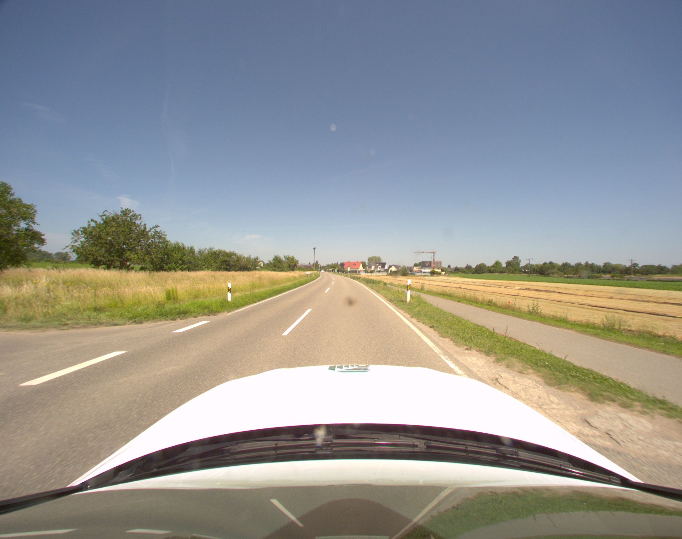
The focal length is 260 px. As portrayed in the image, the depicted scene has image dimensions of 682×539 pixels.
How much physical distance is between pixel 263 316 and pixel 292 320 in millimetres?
1530

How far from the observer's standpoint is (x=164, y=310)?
925cm

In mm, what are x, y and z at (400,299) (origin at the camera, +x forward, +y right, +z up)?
(11703, 2519, -1418)

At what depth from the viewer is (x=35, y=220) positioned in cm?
2059

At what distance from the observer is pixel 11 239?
18.1 m

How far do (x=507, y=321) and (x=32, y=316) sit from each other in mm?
15064

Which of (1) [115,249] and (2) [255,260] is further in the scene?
(2) [255,260]

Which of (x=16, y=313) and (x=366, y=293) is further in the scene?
(x=366, y=293)

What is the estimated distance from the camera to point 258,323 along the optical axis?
25.2 ft

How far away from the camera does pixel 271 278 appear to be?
3258cm

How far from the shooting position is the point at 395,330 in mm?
6494

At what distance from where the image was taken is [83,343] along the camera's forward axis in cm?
583

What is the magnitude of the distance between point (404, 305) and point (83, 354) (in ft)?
30.1

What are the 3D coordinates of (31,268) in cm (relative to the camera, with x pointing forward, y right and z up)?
(2054, -2527, -1)

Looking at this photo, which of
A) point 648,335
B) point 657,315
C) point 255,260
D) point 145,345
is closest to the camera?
point 145,345

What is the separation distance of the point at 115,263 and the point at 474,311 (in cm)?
3503

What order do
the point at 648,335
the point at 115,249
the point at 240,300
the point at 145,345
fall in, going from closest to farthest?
the point at 145,345 < the point at 648,335 < the point at 240,300 < the point at 115,249

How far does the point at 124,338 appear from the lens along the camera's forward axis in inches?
243

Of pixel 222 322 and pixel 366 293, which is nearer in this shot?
pixel 222 322

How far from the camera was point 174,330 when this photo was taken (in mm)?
6962

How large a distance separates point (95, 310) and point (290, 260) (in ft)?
228

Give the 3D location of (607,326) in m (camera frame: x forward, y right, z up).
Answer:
(8.37, 8.58, -1.90)

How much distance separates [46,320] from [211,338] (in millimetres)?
5907
